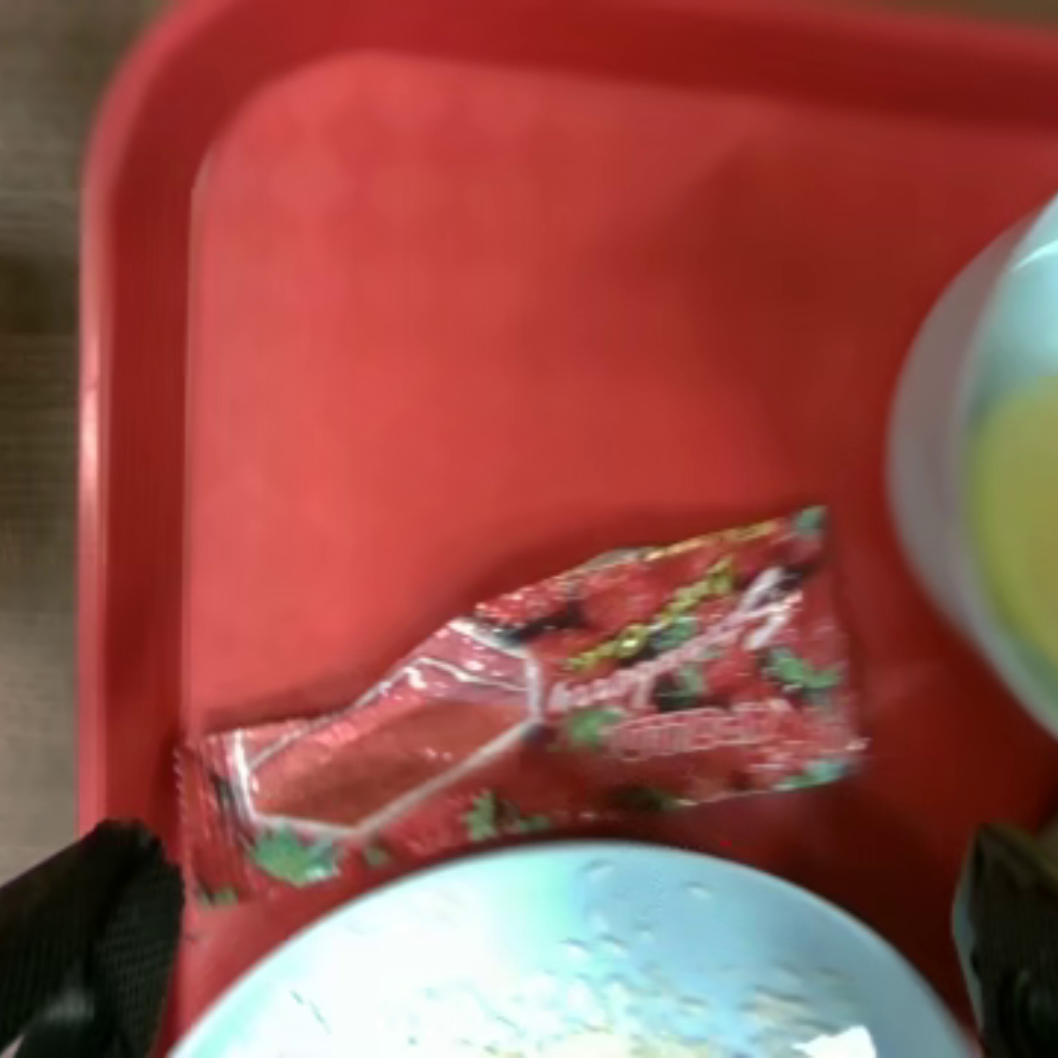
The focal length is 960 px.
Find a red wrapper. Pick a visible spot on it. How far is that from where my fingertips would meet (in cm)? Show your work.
Where the fingertips would meet: at (558, 870), depth ≈ 9.5 cm
Red wrapper: at (636, 689), depth ≈ 20.3 cm
Forward = object depth − fingertip depth = 20.3 − 9.5 = 10.8 cm
Right of the fingertips ≈ 1.5 cm
Down from the fingertips ≈ -0.1 cm
Straight-line distance = √(forward² + right² + down²) = √(10.8² + 1.5² + (-0.1)²) = 10.9 cm
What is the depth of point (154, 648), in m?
0.18
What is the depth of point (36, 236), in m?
0.18
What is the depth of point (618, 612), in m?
0.20
